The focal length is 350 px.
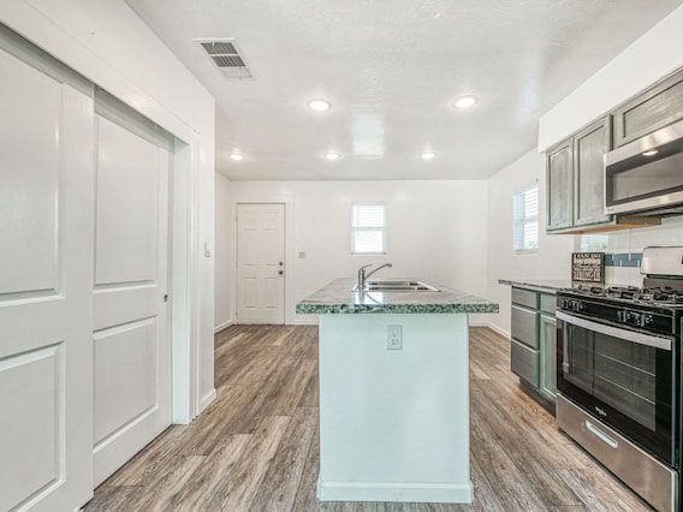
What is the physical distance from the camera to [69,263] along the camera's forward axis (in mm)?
1559

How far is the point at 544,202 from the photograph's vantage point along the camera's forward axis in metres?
3.89

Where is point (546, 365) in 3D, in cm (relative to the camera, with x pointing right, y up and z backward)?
(153, -82, -251)

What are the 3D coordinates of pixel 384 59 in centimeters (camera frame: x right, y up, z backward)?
(28, 128, -224)

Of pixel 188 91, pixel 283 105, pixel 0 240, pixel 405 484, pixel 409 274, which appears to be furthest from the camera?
pixel 409 274

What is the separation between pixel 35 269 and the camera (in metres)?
1.42

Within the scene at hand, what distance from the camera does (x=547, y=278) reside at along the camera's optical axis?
3.82 meters

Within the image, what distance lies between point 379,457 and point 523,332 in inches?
72.0

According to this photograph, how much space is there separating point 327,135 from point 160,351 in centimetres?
255

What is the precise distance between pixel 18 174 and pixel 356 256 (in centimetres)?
462

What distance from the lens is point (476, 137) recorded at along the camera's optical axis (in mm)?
3679

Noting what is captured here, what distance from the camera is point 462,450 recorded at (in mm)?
1592

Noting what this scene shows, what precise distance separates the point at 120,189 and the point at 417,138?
2868mm

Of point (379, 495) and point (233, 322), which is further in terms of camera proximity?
point (233, 322)

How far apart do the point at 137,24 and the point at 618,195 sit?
302 centimetres

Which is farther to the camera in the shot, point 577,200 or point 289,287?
point 289,287

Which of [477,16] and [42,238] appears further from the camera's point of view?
[477,16]

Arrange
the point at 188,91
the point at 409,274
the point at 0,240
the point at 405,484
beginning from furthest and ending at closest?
1. the point at 409,274
2. the point at 188,91
3. the point at 405,484
4. the point at 0,240

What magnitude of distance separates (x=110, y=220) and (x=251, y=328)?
3.96 metres

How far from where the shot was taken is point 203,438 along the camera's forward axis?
226 cm

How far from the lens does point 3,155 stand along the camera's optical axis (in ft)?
4.29

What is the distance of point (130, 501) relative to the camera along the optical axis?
168cm

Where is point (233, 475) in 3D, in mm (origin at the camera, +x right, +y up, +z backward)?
(-567, -1165, -1866)
